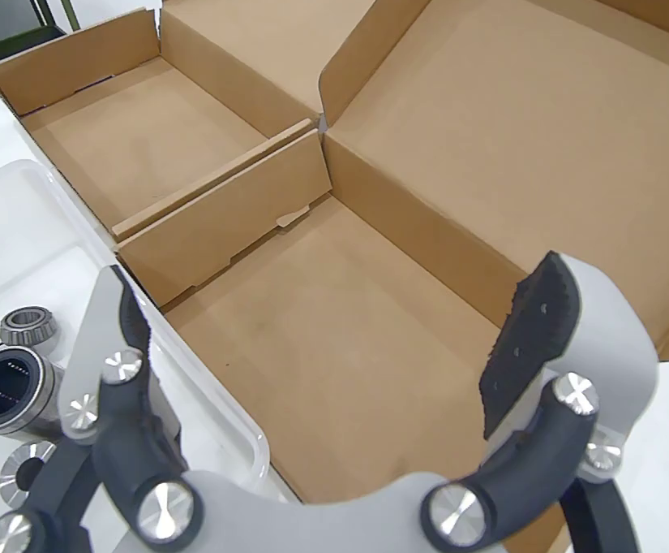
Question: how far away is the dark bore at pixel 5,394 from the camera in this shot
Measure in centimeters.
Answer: 24.6 centimeters

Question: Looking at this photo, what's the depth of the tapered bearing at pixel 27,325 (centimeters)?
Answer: 28.9 centimeters

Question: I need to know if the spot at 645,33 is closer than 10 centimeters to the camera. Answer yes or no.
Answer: no

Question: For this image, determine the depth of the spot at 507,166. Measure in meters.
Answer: 0.283 meters

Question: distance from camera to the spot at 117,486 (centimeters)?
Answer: 6.8 centimeters

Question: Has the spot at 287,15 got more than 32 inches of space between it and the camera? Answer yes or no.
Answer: no

